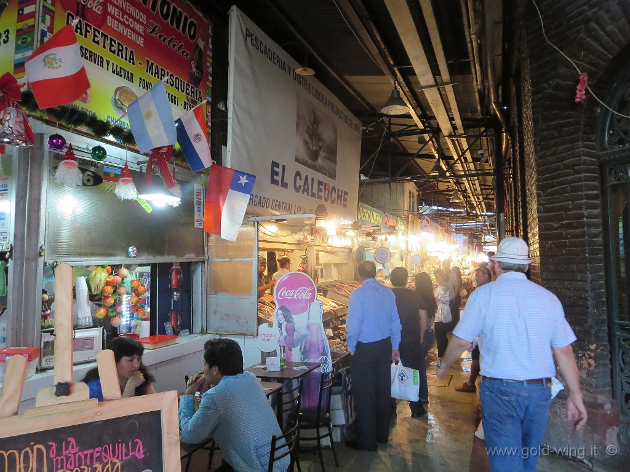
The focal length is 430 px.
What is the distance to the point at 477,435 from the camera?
211 inches

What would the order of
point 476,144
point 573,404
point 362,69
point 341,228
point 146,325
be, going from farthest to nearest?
point 476,144, point 341,228, point 362,69, point 146,325, point 573,404

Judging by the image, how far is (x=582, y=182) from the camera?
4.70m

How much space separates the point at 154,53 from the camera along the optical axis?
18.9 feet

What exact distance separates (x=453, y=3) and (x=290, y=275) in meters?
4.39

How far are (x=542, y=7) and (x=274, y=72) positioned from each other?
148 inches

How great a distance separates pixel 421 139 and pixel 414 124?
4.35ft

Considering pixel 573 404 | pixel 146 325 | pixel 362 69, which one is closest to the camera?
pixel 573 404

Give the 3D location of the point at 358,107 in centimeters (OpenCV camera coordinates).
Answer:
(107, -315, 1058)

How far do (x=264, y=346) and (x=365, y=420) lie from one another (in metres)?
1.46

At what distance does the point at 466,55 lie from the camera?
24.2ft

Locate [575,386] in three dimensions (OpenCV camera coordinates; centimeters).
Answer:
(190, 110, 316)

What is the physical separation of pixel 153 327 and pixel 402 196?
12895 mm

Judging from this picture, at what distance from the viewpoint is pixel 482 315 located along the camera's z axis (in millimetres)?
3256

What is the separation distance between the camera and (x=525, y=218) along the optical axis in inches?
271

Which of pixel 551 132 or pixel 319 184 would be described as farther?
pixel 319 184

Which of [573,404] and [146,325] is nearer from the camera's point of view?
[573,404]

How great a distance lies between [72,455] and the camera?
1960mm

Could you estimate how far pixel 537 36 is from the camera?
207 inches

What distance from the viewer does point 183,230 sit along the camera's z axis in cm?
659

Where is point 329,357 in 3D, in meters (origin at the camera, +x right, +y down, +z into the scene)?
(0.18, 1.47, 5.26)

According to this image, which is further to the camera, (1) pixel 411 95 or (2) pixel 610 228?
(1) pixel 411 95

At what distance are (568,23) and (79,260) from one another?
20.0 ft
